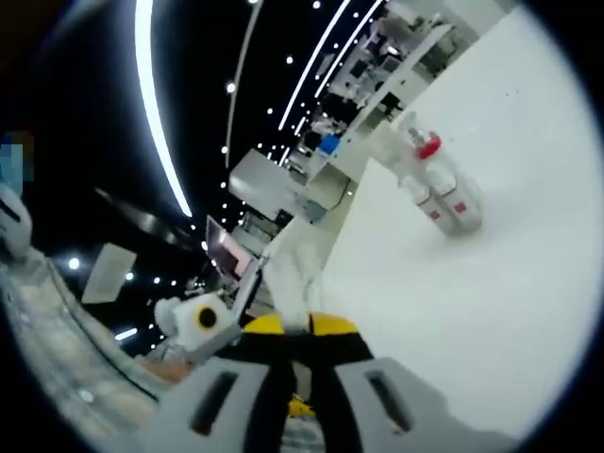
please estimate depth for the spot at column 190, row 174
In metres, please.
~3.411 m
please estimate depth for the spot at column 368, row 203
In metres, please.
~0.620 m
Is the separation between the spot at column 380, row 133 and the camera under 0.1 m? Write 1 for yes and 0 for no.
0
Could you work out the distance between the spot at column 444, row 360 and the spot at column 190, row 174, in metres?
~4.225 m
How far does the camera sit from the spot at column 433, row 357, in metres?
~0.150 m
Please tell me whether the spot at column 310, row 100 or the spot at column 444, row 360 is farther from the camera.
the spot at column 310, row 100
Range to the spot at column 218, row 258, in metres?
~0.816 m
